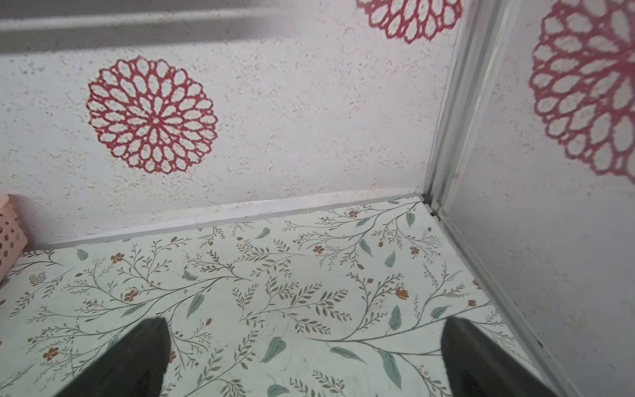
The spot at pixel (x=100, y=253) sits 44.7 cm from the camera.
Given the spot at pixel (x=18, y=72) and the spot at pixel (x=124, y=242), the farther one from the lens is the spot at pixel (x=124, y=242).
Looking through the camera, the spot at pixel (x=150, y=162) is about 44.7 cm away.
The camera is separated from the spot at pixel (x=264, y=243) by 46.8 cm.
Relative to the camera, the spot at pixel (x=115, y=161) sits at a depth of 43.5 cm.
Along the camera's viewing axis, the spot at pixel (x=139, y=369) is 8.7 cm out.
